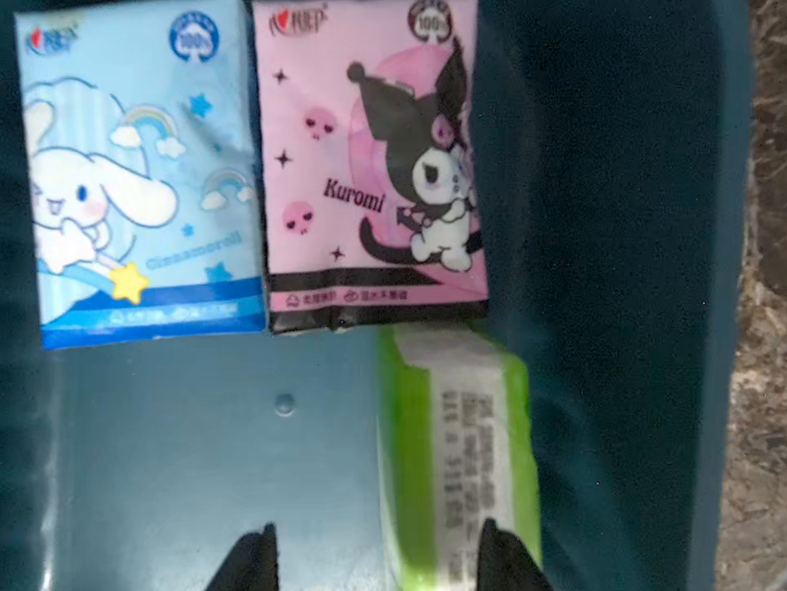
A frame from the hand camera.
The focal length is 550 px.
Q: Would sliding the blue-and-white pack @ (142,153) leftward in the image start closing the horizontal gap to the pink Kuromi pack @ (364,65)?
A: no
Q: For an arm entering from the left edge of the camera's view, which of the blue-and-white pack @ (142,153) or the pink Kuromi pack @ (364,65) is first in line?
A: the blue-and-white pack
